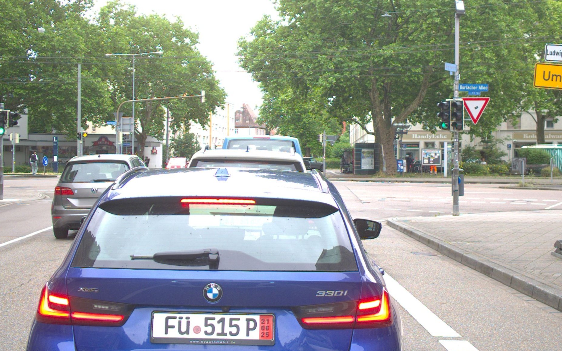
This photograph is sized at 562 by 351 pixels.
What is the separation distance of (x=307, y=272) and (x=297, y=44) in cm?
6743

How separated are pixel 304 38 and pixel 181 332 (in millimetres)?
69136

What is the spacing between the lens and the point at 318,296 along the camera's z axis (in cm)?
435

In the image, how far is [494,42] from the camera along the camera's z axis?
223 feet

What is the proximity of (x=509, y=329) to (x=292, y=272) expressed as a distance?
551cm

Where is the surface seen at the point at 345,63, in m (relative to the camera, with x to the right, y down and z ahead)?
(4.29, -7.45, 68.80)

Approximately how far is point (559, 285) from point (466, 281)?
1683 millimetres

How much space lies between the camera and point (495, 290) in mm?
12466

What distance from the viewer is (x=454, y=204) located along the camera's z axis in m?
33.6

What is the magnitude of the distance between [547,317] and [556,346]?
1.78m

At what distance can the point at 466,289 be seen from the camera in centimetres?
1242

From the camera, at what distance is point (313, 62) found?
228ft

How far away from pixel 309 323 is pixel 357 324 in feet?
0.66

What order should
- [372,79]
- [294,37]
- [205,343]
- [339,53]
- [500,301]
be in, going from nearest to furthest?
1. [205,343]
2. [500,301]
3. [339,53]
4. [294,37]
5. [372,79]

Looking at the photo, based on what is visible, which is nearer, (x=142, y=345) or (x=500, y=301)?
(x=142, y=345)

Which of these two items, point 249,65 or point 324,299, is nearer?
point 324,299

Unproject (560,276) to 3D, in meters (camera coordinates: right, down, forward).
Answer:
(3.42, 1.22, 12.64)

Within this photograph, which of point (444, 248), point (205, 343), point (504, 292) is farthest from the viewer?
point (444, 248)

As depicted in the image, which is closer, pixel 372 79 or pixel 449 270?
pixel 449 270

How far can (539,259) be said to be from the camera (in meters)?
14.8

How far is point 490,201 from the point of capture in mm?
35211

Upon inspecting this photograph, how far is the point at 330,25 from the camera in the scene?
229ft

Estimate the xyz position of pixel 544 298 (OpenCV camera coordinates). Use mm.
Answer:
(2923, 1362, 11486)
